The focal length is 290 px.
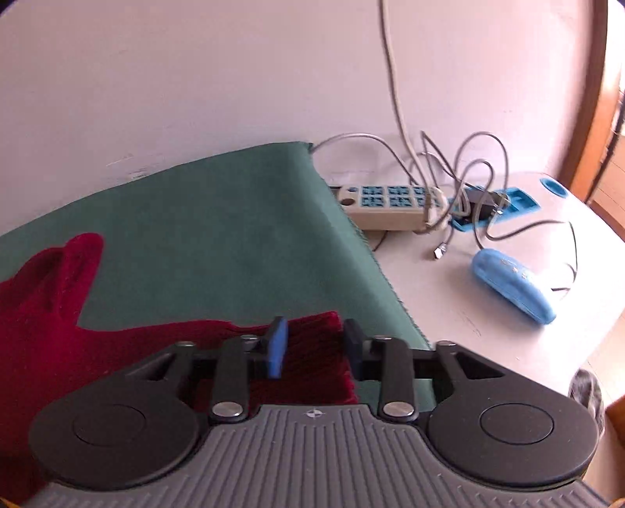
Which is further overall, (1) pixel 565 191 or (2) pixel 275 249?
(1) pixel 565 191

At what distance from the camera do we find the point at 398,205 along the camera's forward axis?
0.384 m

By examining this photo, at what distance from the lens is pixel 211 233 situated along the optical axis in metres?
0.243

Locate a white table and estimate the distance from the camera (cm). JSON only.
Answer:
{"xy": [449, 313], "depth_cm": 32.1}

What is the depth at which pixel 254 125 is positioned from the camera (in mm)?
346

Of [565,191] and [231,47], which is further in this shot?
[565,191]

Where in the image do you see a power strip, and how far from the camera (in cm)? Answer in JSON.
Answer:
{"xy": [387, 203], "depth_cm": 39.1}

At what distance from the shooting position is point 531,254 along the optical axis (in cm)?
38.7

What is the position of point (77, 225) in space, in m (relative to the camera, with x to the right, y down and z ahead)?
(-0.294, -0.043, 0.272)

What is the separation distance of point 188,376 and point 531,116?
672 mm

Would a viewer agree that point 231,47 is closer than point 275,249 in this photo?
No

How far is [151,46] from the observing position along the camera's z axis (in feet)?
0.776

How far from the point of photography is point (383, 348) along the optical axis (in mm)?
91

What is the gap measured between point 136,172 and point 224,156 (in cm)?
13.0

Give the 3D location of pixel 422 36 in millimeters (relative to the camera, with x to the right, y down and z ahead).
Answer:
(142, -309, 304)

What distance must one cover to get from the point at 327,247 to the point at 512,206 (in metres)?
0.445

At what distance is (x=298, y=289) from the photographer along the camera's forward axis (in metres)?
0.198

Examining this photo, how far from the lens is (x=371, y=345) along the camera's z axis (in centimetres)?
9.6

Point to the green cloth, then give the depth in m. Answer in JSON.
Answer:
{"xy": [215, 219], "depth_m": 0.257}

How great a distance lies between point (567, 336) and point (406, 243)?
0.269m
